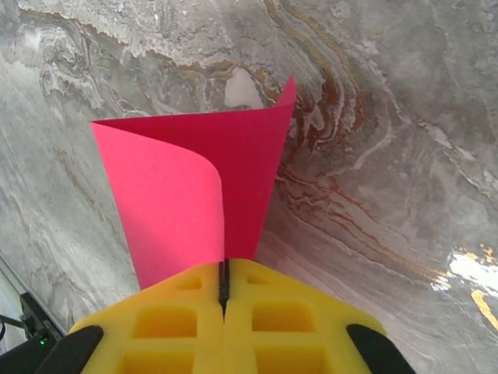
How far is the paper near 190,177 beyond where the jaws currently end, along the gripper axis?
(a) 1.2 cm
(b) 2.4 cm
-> b
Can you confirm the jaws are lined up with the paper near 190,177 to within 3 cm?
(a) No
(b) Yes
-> b
